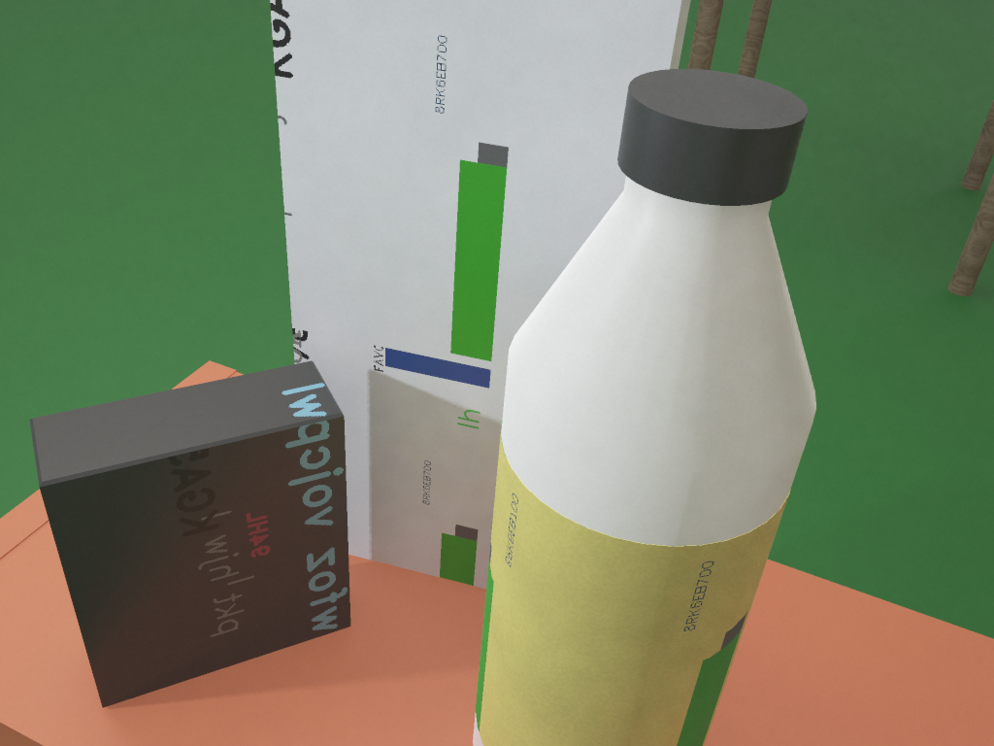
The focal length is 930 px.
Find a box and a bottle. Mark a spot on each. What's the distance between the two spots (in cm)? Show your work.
Box: at (199, 524), depth ≈ 24.1 cm
Bottle: at (648, 433), depth ≈ 16.3 cm
Difference in the image plane ≈ 10.8 cm
Depth difference = 24.1 − 16.3 = 7.8 cm
Straight-line distance = √(difference in the image plane² + depth difference²) = √(10.8² + 7.8²) = 13.3 cm
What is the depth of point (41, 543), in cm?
31.1
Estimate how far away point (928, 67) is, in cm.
200.2
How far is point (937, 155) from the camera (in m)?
1.56
